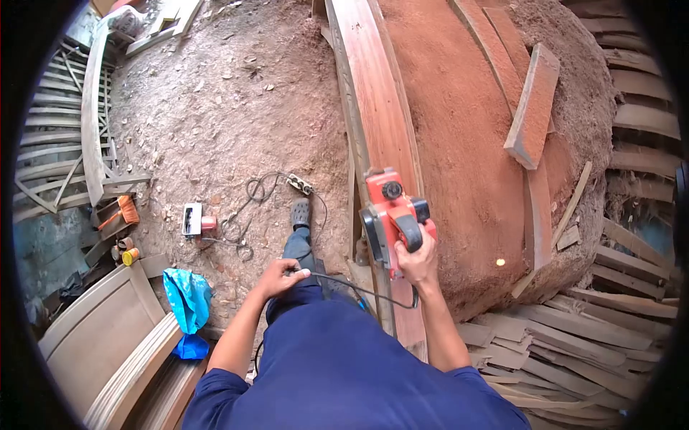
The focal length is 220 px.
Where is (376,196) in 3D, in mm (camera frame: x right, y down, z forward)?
(52, -41, 484)

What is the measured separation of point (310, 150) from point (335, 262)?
710mm

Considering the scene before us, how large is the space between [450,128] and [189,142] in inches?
58.69

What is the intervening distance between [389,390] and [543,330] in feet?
6.045

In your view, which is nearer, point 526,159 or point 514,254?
point 526,159

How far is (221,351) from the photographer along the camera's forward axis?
31.5cm

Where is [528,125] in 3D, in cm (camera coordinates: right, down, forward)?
(55.7, -28.4, 49.3)

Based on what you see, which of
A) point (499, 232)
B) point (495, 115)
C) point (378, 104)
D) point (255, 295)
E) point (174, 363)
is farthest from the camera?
point (174, 363)

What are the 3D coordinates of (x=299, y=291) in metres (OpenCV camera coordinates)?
(-0.151, 0.216, 0.587)

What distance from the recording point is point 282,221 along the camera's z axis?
1340 millimetres

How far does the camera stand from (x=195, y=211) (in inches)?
45.10

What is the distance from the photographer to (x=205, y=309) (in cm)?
118.4

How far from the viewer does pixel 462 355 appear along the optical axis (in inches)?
13.70

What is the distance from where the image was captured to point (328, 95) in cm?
113.4

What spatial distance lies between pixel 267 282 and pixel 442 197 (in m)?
0.630

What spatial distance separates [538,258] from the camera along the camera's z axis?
2.108 feet

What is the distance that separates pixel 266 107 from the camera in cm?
116.6

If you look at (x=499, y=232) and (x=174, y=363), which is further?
(x=174, y=363)

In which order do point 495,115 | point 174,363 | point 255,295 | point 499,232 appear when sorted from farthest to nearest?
point 174,363, point 499,232, point 495,115, point 255,295

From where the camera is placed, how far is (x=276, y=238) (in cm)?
135.4

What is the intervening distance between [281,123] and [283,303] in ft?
3.519

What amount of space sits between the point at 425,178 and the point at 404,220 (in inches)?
15.59

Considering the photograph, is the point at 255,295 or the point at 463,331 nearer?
the point at 255,295
